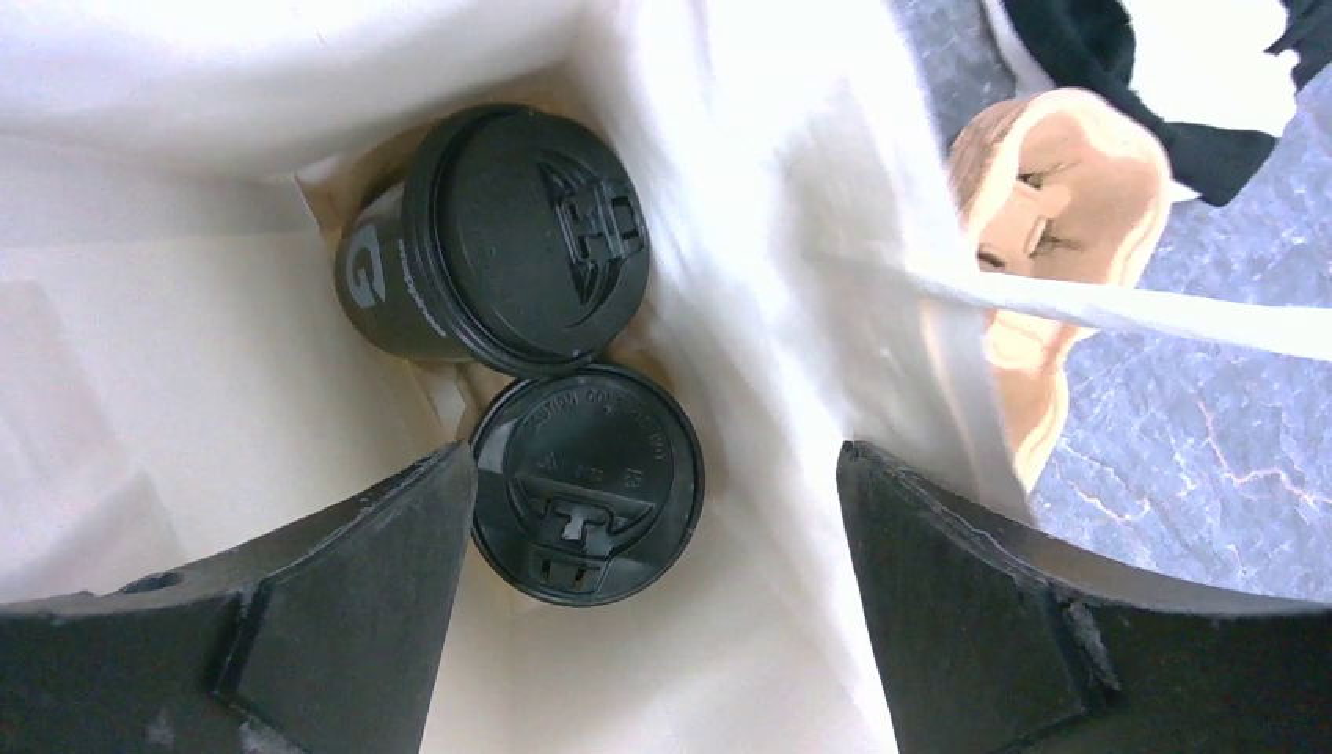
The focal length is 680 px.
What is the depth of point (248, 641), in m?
0.07
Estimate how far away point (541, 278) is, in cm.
21.5
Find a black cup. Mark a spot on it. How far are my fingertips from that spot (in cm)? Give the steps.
Where the fingertips would meet: pixel (655, 456), depth ≈ 15.0 cm
Black cup: pixel (492, 255), depth ≈ 20.4 cm
Forward = object depth - fingertip depth = 20.4 - 15.0 = 5.4 cm
Right of the fingertips ≈ -5.0 cm
Down from the fingertips ≈ -5.4 cm
Straight-line distance = √(forward² + right² + down²) = √(5.4² + (-5.0)² + (-5.4)²) = 9.1 cm
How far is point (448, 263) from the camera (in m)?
0.20
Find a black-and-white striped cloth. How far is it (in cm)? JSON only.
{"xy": [1200, 63], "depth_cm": 32.1}
